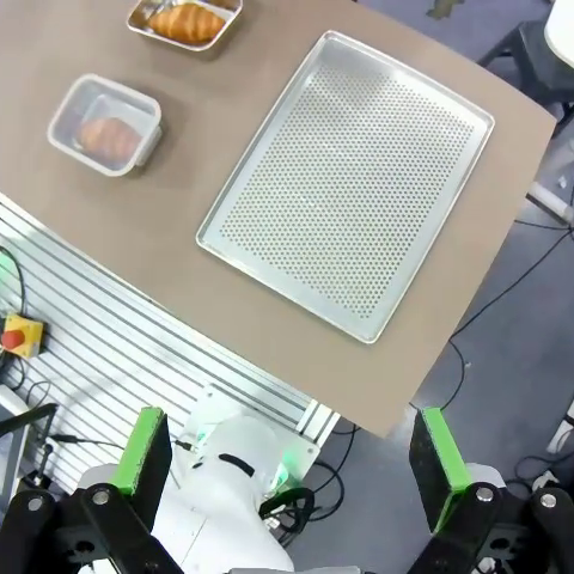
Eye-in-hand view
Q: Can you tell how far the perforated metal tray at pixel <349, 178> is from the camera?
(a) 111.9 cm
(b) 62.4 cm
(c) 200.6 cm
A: (b)
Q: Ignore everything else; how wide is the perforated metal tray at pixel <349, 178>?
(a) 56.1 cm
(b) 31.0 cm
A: (b)
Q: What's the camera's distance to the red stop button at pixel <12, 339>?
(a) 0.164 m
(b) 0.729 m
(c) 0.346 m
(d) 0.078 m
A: (b)
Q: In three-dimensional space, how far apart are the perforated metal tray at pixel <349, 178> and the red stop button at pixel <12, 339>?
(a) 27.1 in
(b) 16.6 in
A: (a)
